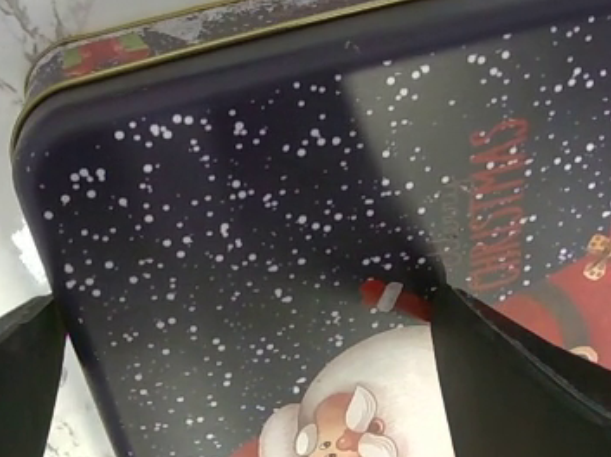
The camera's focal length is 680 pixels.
The distance from the camera to the surface at [386, 38] is 12cm.
The surface at [359, 66] has a depth from the camera of 12cm.
As for the surface at [461, 120] and the surface at [33, 25], the farther away is the surface at [33, 25].
Judging by eye, the surface at [585, 149] is 14cm from the camera.
